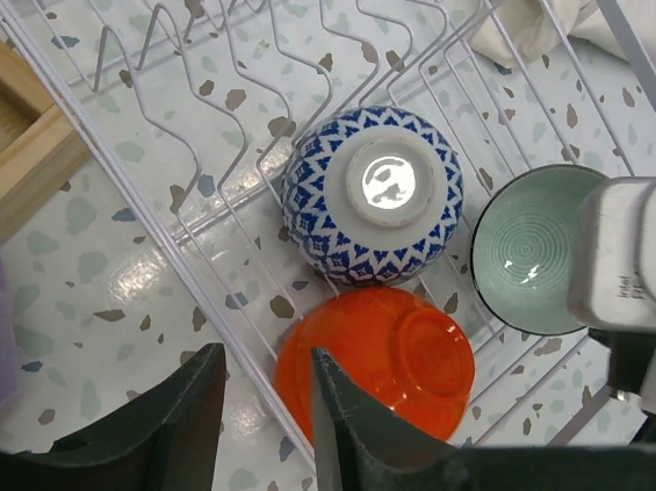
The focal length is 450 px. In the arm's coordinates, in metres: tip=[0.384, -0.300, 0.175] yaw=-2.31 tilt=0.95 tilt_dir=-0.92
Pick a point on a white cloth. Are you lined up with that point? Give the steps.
White cloth: pixel (531, 29)
Going straight down, the gripper lands at: (216, 339)
Gap right in the image ~ 0.234 m
Gap up in the image ~ 0.239 m
Image right, in the arm's axes = (cos(yaw), sin(yaw)) = (cos(-2.31), sin(-2.31)) = (-0.674, -0.739)
Image up, in the arm's axes = (-sin(yaw), cos(yaw)) = (0.739, -0.674)
Move = gap right * image right + gap up * image up = 0.234 * (-0.674, -0.739) + 0.239 * (0.739, -0.674) = (0.019, -0.334) m
New position = tip + move = (0.384, -0.300) + (0.019, -0.334) = (0.403, -0.634) m
Length of the move = sqrt(0.019**2 + (-0.334)**2) = 0.335 m
Lined up (within 0.02 m)? 0.335 >= 0.02, so no
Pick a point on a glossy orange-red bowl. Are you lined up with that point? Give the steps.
Glossy orange-red bowl: pixel (404, 351)
Going straight down, the gripper lands at: (216, 339)
Gap right in the image ~ 0.086 m
Gap up in the image ~ -0.003 m
Image right, in the arm's axes = (cos(yaw), sin(yaw)) = (cos(-2.31), sin(-2.31)) = (-0.674, -0.739)
Image up, in the arm's axes = (-sin(yaw), cos(yaw)) = (0.739, -0.674)
Move = gap right * image right + gap up * image up = 0.086 * (-0.674, -0.739) + (-0.003) * (0.739, -0.674) = (-0.060, -0.062) m
New position = tip + move = (0.384, -0.300) + (-0.060, -0.062) = (0.324, -0.362) m
Length of the move = sqrt((-0.060)**2 + (-0.062)**2) = 0.086 m
Lined up (within 0.02 m)? 0.086 >= 0.02, so no
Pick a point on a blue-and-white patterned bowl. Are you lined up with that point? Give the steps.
Blue-and-white patterned bowl: pixel (373, 185)
Going straight down, the gripper lands at: (216, 339)
Gap right in the image ~ 0.073 m
Gap up in the image ~ 0.086 m
Image right, in the arm's axes = (cos(yaw), sin(yaw)) = (cos(-2.31), sin(-2.31)) = (-0.674, -0.739)
Image up, in the arm's axes = (-sin(yaw), cos(yaw)) = (0.739, -0.674)
Move = gap right * image right + gap up * image up = 0.073 * (-0.674, -0.739) + 0.086 * (0.739, -0.674) = (0.014, -0.112) m
New position = tip + move = (0.384, -0.300) + (0.014, -0.112) = (0.398, -0.412) m
Length of the move = sqrt(0.014**2 + (-0.112)**2) = 0.113 m
Lined up (within 0.02 m)? 0.113 >= 0.02, so no
